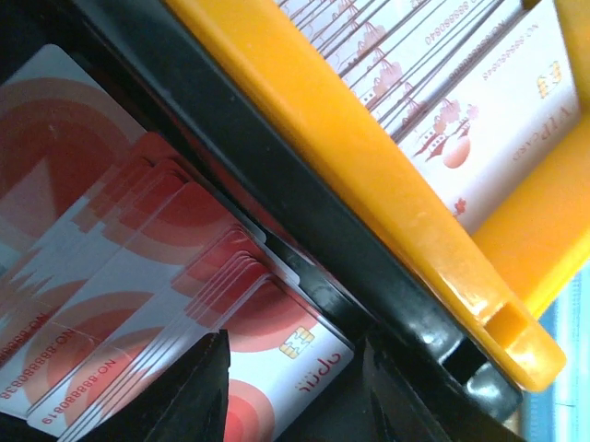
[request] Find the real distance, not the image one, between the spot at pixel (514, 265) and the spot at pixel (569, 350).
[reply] Approximately 79 mm.
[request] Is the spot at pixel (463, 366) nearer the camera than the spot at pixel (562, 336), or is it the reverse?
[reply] The spot at pixel (463, 366).
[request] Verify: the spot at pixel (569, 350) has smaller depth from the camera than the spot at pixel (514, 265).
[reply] No.
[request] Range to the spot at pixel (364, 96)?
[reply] Approximately 111 mm.
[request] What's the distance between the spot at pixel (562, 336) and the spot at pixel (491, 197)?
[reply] Approximately 79 mm.
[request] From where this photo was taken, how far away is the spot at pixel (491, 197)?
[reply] Approximately 127 mm.
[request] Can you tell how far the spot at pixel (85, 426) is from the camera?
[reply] Approximately 102 mm.
